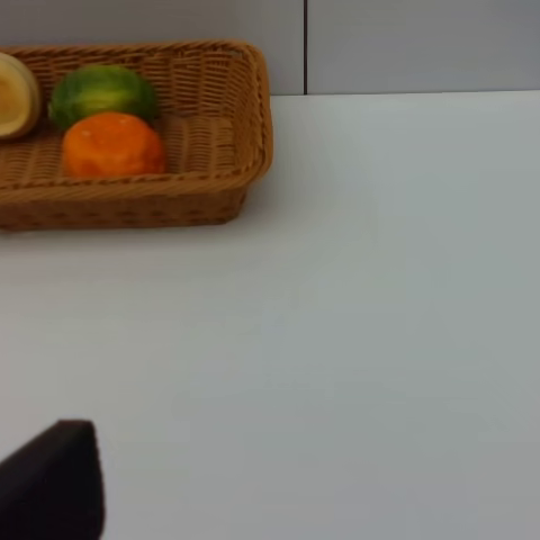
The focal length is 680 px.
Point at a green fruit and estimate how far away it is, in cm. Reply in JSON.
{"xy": [95, 89], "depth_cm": 54.4}
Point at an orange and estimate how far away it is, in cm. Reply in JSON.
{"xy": [107, 143], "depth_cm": 50.4}
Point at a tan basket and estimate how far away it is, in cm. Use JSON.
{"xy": [210, 83], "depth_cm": 61.5}
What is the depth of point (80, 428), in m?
0.112
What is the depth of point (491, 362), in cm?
45.6
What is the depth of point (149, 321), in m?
0.475
